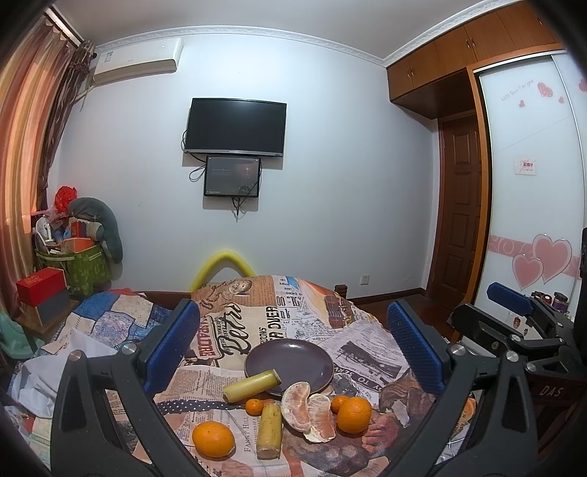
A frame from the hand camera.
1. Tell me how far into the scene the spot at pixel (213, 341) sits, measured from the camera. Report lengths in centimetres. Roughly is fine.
approx. 52 centimetres
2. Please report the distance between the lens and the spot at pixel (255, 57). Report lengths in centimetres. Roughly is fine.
approx. 144 centimetres
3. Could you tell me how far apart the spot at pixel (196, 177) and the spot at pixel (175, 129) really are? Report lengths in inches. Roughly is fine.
approx. 17 inches
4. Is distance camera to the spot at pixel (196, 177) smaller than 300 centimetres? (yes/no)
yes
